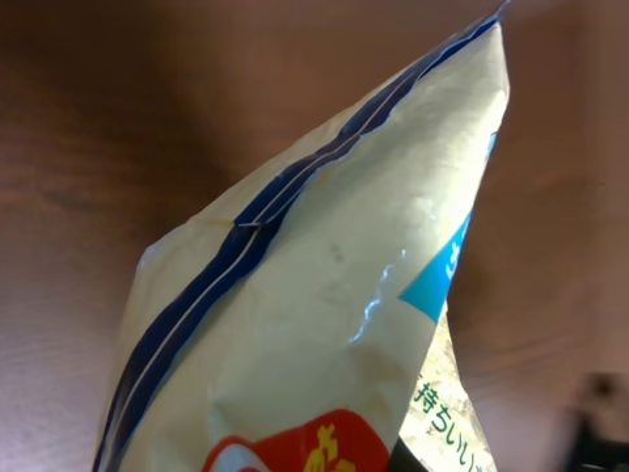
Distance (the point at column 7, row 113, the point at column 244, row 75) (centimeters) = 15.5
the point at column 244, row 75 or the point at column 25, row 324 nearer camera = point at column 25, row 324
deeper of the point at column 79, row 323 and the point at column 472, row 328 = point at column 472, row 328
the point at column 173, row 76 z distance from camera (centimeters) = 28.7
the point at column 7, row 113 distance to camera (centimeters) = 23.2
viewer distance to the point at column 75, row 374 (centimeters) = 25.4
